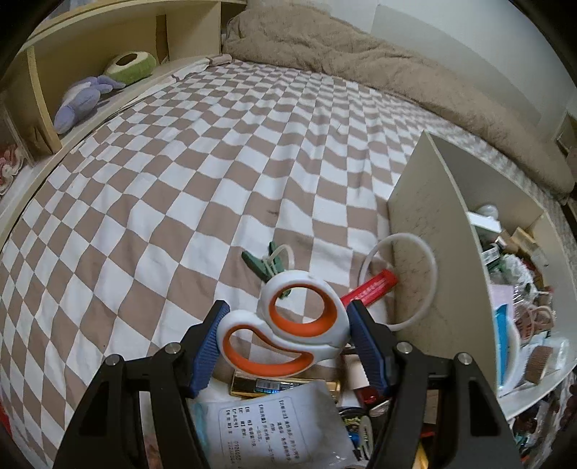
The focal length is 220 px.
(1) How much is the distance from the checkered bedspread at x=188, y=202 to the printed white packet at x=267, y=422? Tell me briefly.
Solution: Roughly 21.4 centimeters.
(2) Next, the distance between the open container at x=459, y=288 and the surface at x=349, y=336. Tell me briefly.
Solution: roughly 7.9 centimeters
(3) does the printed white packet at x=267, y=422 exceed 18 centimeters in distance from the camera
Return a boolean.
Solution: false
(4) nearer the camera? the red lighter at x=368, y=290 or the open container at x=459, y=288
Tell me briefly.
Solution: The open container, I think.
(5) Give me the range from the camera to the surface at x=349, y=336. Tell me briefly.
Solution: 10.2 centimeters, roughly.
